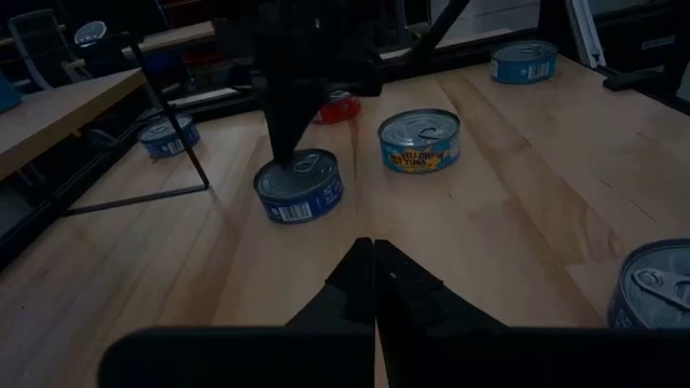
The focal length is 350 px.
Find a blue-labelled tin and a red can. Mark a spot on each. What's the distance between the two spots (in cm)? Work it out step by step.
Blue-labelled tin: at (298, 188), depth ≈ 31.9 cm
Red can: at (343, 108), depth ≈ 48.6 cm
Gap in the image plane ≈ 12.2 cm
Depth gap = 48.6 - 31.9 = 16.7 cm
Total distance = √(gap in the image plane² + depth gap²) = √(12.2² + 16.7²) = 20.7 cm
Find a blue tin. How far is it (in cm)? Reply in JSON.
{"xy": [159, 138], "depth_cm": 50.1}
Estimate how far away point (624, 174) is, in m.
0.289
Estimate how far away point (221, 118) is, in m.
0.611
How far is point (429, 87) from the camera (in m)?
0.530
